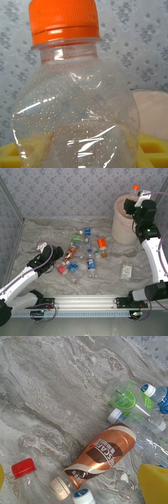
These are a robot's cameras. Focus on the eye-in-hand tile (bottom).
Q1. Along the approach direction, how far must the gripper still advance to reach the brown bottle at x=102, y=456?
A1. 4.0 inches

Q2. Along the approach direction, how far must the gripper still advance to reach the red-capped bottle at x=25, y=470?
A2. 2.5 inches

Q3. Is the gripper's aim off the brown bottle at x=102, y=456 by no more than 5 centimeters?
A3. no

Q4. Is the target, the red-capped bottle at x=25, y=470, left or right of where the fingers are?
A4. left

